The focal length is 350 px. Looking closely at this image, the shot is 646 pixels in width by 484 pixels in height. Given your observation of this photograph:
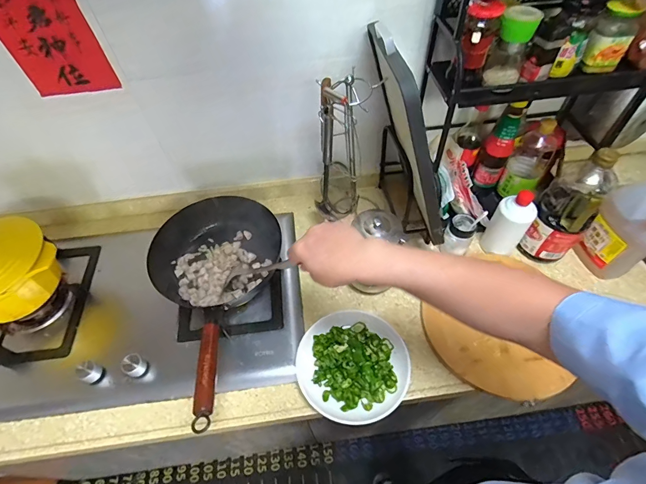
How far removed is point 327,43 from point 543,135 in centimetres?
50.5

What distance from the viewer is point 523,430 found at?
130.2cm

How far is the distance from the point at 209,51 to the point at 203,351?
0.621 m

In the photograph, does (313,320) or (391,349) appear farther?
(313,320)

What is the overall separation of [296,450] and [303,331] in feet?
2.530

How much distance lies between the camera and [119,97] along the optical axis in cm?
77.6

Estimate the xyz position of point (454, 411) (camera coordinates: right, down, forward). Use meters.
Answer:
(0.495, 0.637, 1.333)

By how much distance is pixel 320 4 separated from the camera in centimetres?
66.8

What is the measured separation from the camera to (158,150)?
86.2cm

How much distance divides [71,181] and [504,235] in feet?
3.579

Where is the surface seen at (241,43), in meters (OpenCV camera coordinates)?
(-0.174, -0.423, 0.758)

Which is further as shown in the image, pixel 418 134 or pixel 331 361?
pixel 331 361

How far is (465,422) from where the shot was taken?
131.6 cm

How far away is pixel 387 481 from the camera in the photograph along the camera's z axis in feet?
3.973

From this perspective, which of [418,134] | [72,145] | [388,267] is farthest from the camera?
[72,145]

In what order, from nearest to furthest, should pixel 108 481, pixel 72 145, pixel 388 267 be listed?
pixel 388 267 < pixel 72 145 < pixel 108 481

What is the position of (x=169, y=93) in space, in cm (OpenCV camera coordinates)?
(-34.6, -33.6, 79.9)

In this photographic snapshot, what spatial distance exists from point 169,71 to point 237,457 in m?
1.263

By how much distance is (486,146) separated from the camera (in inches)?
33.19

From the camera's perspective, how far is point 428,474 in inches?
48.48

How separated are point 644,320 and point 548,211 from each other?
51.0 cm

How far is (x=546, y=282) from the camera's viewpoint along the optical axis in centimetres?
39.7

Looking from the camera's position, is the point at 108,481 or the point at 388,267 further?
the point at 108,481
